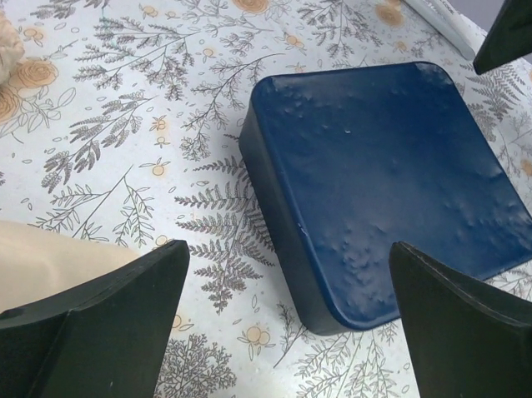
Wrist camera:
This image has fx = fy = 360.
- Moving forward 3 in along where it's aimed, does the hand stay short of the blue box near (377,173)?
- yes
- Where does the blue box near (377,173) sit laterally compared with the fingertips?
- right 6.0 cm
